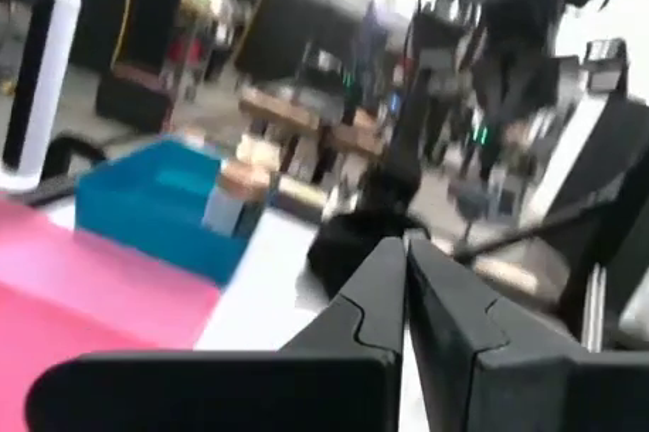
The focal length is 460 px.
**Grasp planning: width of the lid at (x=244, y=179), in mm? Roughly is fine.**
About 52 millimeters

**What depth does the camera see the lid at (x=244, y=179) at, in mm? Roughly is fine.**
About 507 millimeters

